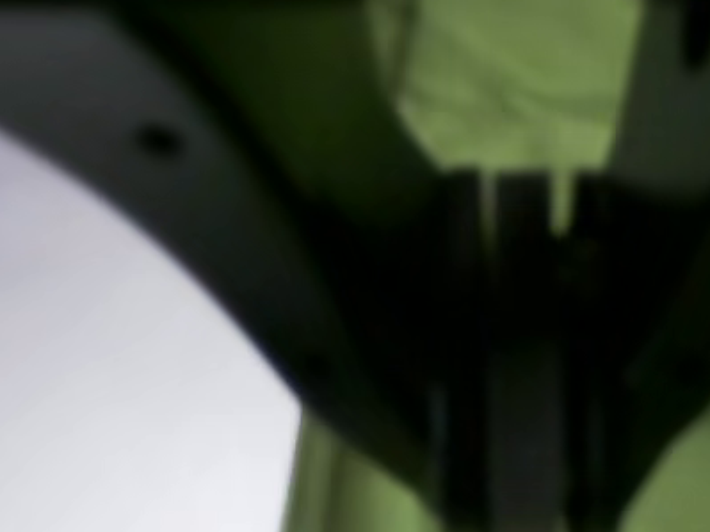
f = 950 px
<question>Length of the straight line joining point (x=609, y=59) and point (x=114, y=310), in m?</question>
<answer>~0.118 m</answer>
<question>Depth to point (x=114, y=310), please. Report lengths in m.</question>
<answer>~0.219 m</answer>
<question>the camera and the fabric at (x=509, y=0) more than 0.34 m apart?</question>
<answer>No</answer>
<question>So how far is point (x=322, y=436) from point (x=547, y=451), in m?</question>
<answer>~0.095 m</answer>
<question>please estimate depth for point (x=287, y=337)
Report lengths in m.</question>
<answer>~0.081 m</answer>
<question>What distance separates the fabric at (x=509, y=0) from point (x=520, y=153), in m?</question>
<answer>~0.029 m</answer>
<question>Point (x=322, y=436) — depth, in m?</question>
<answer>~0.183 m</answer>
<question>Less than 0.2 m from the camera: is that where point (x=322, y=296) is?</question>
<answer>Yes</answer>
